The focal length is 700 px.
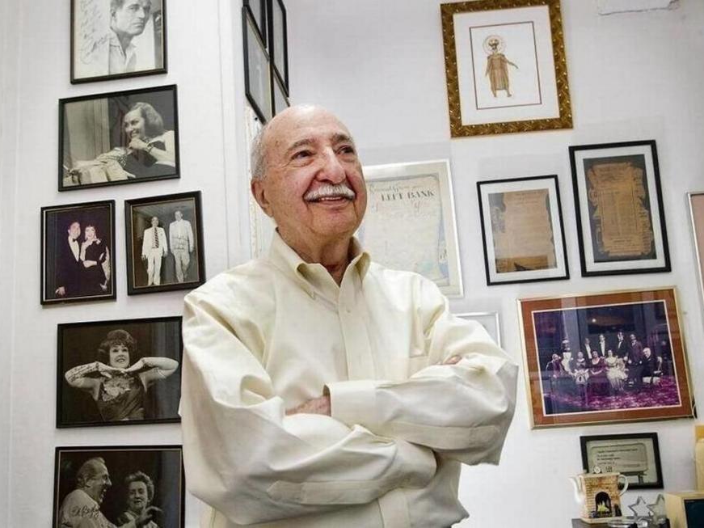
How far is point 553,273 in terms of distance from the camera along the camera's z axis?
2.56 metres

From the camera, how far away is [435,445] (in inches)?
42.7

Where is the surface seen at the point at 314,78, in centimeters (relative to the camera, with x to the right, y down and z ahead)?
(-15, -73, 276)

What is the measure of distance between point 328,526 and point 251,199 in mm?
1014

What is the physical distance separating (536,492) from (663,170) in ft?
4.17

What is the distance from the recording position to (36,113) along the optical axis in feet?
6.06

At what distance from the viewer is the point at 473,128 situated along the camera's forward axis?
267 centimetres

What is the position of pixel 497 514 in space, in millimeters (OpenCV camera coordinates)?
(500, 861, 2420)

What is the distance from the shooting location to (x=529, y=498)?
2426mm

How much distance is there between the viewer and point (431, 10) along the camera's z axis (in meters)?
2.79

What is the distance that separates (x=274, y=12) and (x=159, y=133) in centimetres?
95

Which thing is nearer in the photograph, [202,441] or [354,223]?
[202,441]

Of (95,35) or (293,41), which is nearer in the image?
(95,35)

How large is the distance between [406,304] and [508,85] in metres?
1.63

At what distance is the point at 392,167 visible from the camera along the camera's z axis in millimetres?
2682

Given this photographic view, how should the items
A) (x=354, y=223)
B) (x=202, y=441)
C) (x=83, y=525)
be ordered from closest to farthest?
(x=202, y=441)
(x=354, y=223)
(x=83, y=525)

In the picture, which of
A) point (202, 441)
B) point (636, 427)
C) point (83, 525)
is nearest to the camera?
point (202, 441)

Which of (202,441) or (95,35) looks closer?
(202,441)

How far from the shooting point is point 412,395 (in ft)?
3.59

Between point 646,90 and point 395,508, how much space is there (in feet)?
7.17

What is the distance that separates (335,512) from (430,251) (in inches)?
64.4

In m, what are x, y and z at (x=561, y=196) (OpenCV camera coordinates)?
(0.78, -0.25, 2.63)

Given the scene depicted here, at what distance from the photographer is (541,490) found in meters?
2.43
